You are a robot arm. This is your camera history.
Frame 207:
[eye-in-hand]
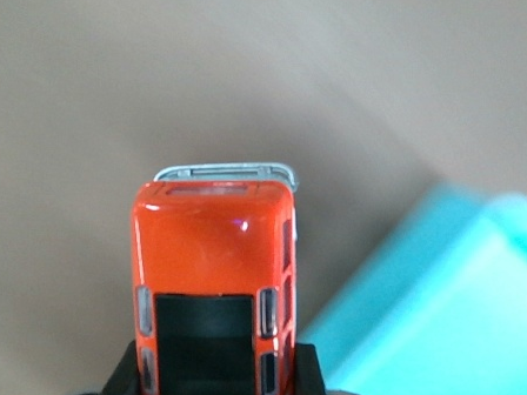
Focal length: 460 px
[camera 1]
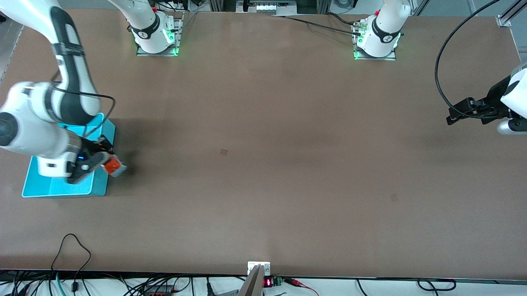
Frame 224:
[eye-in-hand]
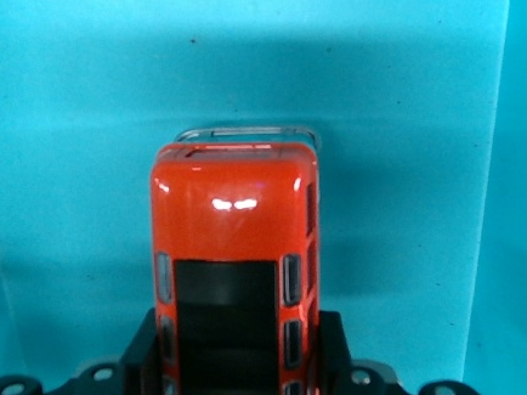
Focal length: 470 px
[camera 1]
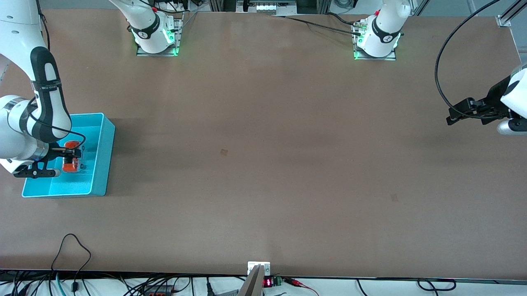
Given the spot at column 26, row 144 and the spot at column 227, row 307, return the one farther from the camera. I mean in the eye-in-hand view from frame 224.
The spot at column 26, row 144.

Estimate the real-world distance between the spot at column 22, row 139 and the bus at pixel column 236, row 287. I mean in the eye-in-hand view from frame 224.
0.116 meters.

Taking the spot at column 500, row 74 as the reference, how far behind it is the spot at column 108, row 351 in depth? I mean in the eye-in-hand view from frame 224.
0.040 meters.

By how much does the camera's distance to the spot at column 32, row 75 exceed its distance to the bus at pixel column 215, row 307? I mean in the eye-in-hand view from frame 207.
0.186 meters.

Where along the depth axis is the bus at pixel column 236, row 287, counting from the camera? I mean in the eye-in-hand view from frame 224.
0.127 meters.

